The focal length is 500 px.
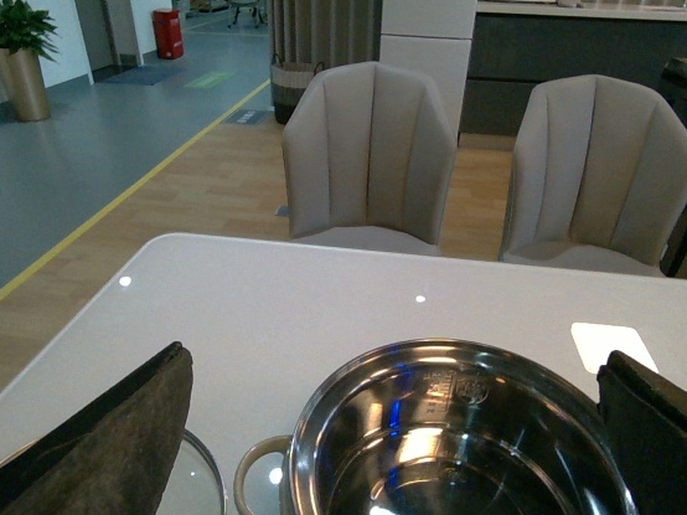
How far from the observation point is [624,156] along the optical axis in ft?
4.336

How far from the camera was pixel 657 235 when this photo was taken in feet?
4.410

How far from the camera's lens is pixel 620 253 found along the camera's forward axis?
1412mm

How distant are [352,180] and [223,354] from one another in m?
0.940

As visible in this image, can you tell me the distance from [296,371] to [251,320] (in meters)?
0.121

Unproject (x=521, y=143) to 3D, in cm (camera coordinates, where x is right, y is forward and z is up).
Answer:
(46.8, 129.3, 30.0)

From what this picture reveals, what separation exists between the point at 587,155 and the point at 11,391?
1.389 metres

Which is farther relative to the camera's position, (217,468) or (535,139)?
(535,139)

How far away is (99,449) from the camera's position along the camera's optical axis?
0.229ft

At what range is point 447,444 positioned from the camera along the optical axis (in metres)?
0.424

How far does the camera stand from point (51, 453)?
6.8 cm

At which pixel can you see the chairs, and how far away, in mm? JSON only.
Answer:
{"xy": [370, 154], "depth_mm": 1451}

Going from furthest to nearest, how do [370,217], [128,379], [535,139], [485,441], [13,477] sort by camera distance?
[370,217] → [535,139] → [485,441] → [128,379] → [13,477]

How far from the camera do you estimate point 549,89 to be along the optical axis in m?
1.304

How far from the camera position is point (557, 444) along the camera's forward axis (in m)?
0.381

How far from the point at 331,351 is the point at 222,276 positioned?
241 millimetres

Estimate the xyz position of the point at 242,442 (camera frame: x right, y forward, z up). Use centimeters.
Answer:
(-10.3, 50.2, -18.8)

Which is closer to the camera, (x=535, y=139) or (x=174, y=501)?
(x=174, y=501)
